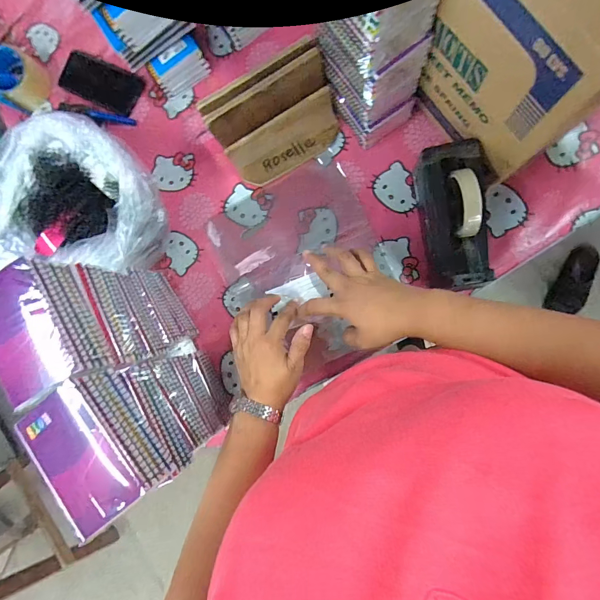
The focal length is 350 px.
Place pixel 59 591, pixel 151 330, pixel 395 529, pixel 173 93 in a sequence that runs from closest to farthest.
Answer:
pixel 395 529, pixel 151 330, pixel 173 93, pixel 59 591

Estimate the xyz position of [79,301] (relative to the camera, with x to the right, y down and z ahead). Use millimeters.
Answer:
(-247, 1, 395)

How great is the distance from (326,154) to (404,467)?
1.722 ft

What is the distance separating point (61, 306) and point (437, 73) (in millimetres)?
539

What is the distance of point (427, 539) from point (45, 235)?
0.629 metres

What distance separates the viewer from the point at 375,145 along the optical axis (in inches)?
22.95

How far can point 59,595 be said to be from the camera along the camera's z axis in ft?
4.559

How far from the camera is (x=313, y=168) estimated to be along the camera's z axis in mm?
595

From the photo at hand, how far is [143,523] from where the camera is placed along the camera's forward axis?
1462 millimetres

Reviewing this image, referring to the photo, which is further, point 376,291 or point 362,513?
point 376,291

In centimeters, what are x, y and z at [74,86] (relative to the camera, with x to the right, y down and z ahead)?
(-42.9, -40.6, 66.8)

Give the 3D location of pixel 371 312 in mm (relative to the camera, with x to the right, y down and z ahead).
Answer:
(82, 14, 400)

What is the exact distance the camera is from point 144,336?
0.473 metres

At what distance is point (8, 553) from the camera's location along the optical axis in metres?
1.443

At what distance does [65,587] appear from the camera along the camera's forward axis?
1397 mm

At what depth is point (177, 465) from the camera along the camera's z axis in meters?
0.405

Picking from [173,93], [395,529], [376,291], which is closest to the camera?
[395,529]

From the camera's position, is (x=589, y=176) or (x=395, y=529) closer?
(x=395, y=529)

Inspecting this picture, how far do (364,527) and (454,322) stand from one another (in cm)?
23.1

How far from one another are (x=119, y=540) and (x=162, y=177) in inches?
59.57

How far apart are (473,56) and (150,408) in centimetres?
54.3

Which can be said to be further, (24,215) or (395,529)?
(24,215)

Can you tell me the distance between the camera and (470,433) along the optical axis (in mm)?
191
